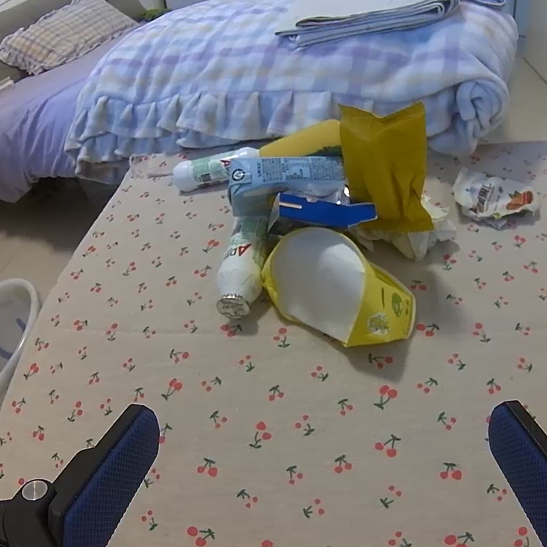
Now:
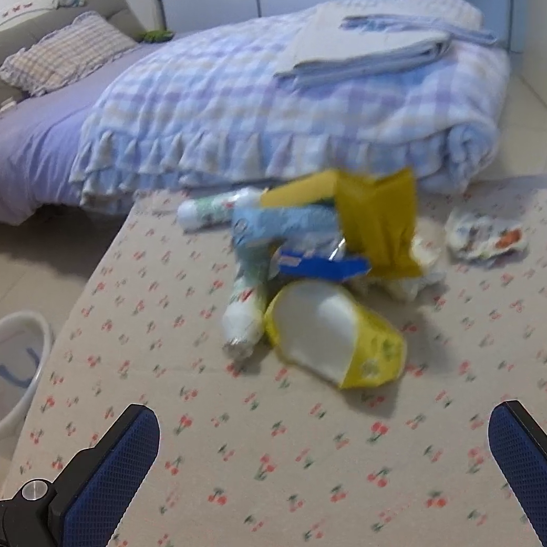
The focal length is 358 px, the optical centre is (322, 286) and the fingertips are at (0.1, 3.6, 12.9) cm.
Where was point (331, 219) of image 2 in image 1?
[335, 168]
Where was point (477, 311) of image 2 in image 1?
[490, 271]
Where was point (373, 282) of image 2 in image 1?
[379, 238]
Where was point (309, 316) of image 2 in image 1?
[310, 268]
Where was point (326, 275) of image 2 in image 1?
[329, 221]
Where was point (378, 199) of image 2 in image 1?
[385, 140]
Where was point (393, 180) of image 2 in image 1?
[403, 118]
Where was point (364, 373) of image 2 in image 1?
[372, 328]
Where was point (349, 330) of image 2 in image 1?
[355, 281]
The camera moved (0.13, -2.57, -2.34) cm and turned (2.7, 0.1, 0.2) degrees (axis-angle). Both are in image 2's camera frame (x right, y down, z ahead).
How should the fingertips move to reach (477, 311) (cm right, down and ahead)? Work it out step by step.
Same point in image 1: (490, 271)
Lens distortion: too large to triangulate
Estimated depth: about 34.1 cm
Right of the camera: about 15.8 cm
Down from the camera: about 2.6 cm
Offset = (right, down, depth) - fingertips = (15.8, 2.6, 34.1) - (0.1, 3.6, 12.9) = (15.7, -1.0, 21.2) cm
Would closing now pinch that exact spot? no
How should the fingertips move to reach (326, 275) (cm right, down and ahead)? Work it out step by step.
Same point in image 1: (329, 221)
Lens distortion: small
Without the rotation = (329, 221) rotated by (-2.7, -0.1, -0.2) degrees = (328, 238)
Shift in y = 238 - 275 = -37 px
Pixels from centre = 238 - 286 = -48 px
Depth = (focal length * move down - pixels from centre * move ahead) / shift = (358 * (-2.57) - (-48) * (-2.34)) / (-37) = (-920.06 - 112.32) / (-37) = -1032.38 / (-37) = 27.9 cm
Right of the camera = (x - centre x) * depth / focal length = (326 - 322) * 27.9 / 358 = 0.3 cm
Down from the camera = (y - centre y) * depth / focal length = (275 - 286) * 27.9 / 358 = -0.9 cm
Offset = (right, down, depth) - fingertips = (0.3, -0.9, 27.9) - (0.1, 3.6, 12.9) = (0.2, -4.5, 15.0) cm
Would closing now pinch that exact spot? no
